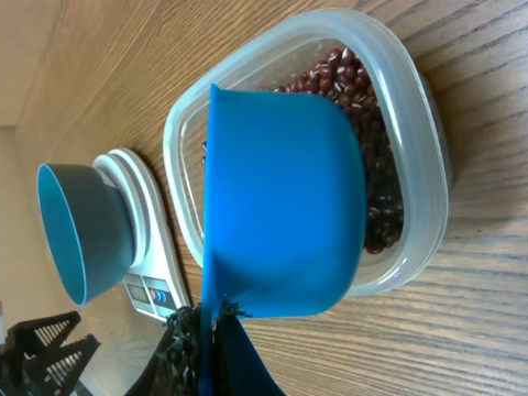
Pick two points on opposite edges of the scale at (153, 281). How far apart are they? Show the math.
Actual size ≈ 22.1 cm
Edges: (117, 148), (164, 321)
Size in pixels = √((164 − 117)² + (321 − 148)²) = 179 px
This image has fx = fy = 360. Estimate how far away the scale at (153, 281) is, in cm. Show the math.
Depth = focal length × actual size ÷ size in pixels = 360 × 22.1 ÷ 179 = 44.4 cm
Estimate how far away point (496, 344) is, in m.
0.17
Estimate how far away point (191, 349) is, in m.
0.07
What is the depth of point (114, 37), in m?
0.42
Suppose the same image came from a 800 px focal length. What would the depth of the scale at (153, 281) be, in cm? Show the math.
Depth = focal length × actual size ÷ size in pixels = 800 × 22.1 ÷ 179 = 98.8 cm
